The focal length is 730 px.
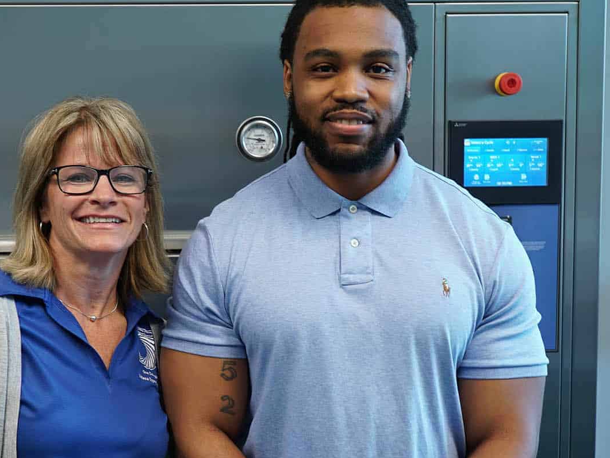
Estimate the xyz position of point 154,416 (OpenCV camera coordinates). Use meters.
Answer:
(-0.26, 0.32, 1.22)

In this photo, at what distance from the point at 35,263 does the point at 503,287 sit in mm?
809

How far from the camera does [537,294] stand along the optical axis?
171 centimetres

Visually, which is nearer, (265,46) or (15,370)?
(15,370)

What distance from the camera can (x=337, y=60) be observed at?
1.27 m

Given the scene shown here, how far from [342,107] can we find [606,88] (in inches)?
31.2

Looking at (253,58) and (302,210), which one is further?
(253,58)

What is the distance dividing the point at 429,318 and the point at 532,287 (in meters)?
0.23

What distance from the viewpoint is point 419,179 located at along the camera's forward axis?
1386mm

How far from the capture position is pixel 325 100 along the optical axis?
1.27m

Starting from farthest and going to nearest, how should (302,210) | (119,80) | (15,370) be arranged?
(119,80), (302,210), (15,370)

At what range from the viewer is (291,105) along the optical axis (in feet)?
4.58

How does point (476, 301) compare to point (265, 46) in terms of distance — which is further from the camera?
point (265, 46)

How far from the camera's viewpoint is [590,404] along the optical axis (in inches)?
68.5

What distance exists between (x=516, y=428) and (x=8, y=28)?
1.28 m

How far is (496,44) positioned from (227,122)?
2.03ft

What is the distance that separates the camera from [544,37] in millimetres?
1727

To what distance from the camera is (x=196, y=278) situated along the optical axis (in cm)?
128

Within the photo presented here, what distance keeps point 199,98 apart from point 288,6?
10.9 inches

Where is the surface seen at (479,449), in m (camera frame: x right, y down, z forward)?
(0.30, 0.38, 1.28)

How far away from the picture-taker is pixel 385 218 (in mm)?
1310

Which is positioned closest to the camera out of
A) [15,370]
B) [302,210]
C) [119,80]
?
[15,370]

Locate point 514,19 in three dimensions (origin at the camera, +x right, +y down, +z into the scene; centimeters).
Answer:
(46, -46, 171)
